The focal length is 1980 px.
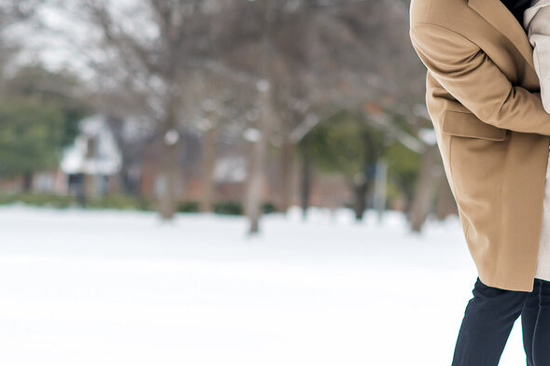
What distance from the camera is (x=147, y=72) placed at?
1664 inches

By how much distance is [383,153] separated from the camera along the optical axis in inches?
2610

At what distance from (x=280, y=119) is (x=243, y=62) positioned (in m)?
11.8

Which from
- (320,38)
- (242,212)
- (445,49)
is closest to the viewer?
(445,49)

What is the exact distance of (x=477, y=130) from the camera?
5568 millimetres

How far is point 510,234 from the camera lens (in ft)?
17.9

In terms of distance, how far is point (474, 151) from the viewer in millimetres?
5627

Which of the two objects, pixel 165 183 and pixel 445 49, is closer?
pixel 445 49

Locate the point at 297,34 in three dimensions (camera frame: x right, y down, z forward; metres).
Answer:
(0.44, -2.93, 38.99)

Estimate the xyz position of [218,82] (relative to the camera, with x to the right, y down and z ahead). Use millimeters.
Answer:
(-1372, -2457, 48503)

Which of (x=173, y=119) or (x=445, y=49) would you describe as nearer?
(x=445, y=49)

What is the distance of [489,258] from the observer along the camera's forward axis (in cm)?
552

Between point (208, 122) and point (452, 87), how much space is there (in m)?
50.2

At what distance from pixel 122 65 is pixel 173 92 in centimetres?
352

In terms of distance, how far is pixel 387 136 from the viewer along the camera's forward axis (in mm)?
63723

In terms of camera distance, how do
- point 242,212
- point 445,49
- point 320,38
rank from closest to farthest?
point 445,49
point 320,38
point 242,212

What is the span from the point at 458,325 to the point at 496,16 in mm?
8436

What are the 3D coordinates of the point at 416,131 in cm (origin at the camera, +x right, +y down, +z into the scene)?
(340, -125, 4778)

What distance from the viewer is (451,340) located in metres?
12.0

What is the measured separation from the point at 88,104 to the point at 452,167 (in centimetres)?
6583

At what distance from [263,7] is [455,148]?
3223cm

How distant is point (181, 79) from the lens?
39843 mm
